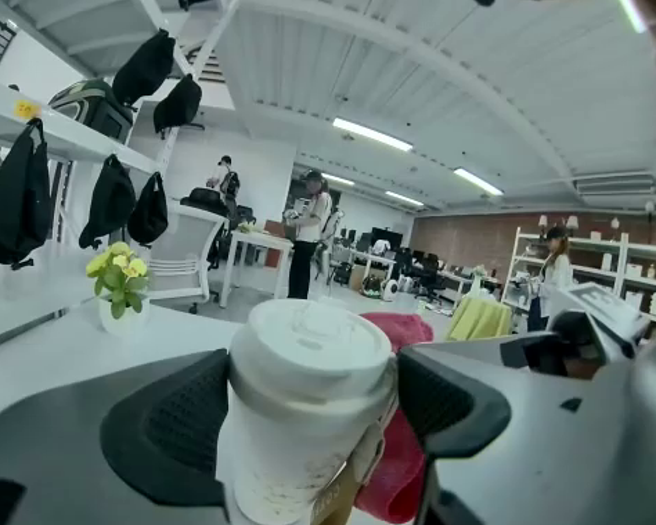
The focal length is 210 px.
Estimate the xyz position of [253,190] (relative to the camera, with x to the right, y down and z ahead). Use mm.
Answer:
(-1548, -1517, 4086)

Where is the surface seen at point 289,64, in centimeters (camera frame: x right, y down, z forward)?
(-42.6, -243.3, 193.5)

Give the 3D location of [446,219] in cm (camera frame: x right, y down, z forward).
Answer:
(339.6, -119.3, 555.5)

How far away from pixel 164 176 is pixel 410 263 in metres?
4.67

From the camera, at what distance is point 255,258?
399.9 centimetres

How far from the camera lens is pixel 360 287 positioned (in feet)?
13.46

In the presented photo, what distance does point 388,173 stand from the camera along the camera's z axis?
487.0 cm

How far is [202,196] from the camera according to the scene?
1893mm

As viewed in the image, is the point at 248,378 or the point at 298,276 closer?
the point at 248,378

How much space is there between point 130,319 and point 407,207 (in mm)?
6056

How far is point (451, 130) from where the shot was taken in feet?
8.40

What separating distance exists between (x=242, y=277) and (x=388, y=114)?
3298 mm

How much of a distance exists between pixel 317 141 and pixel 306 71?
1.95 meters

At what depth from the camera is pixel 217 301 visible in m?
1.99

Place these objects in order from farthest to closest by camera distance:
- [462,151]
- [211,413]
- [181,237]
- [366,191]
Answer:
[366,191] > [462,151] > [181,237] > [211,413]

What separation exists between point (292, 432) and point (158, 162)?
0.94 meters

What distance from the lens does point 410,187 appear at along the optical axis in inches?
208.86

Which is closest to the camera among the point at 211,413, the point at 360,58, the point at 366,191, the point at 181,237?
the point at 211,413

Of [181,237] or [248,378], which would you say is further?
[181,237]

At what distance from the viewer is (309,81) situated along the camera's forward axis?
2.23m

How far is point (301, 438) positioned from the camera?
0.06 meters

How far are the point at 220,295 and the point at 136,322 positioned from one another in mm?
1983

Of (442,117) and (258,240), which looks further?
(442,117)
